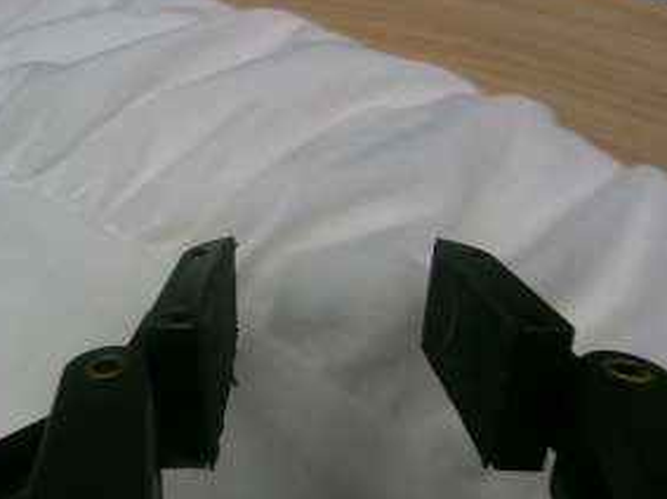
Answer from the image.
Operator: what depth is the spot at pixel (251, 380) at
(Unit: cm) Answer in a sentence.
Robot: The spot at pixel (251, 380) sits about 16.1 cm away.
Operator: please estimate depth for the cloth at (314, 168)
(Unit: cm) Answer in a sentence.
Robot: The camera is 21.5 cm from the cloth at (314, 168).
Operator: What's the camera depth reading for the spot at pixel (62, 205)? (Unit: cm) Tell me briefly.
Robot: About 21.4 cm.
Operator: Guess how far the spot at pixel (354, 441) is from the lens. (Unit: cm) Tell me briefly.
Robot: About 15.0 cm from the camera.
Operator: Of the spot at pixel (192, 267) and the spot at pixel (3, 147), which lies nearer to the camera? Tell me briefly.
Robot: Going with the spot at pixel (192, 267).
